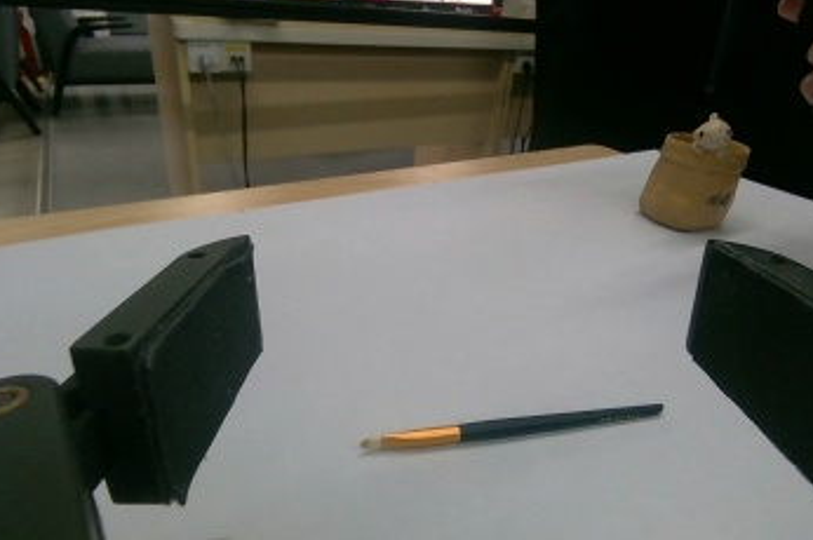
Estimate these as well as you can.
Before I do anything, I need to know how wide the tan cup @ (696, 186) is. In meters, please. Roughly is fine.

roughly 0.07 meters

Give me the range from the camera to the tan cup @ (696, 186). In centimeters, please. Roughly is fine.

The camera is 46 centimeters from the tan cup @ (696, 186).

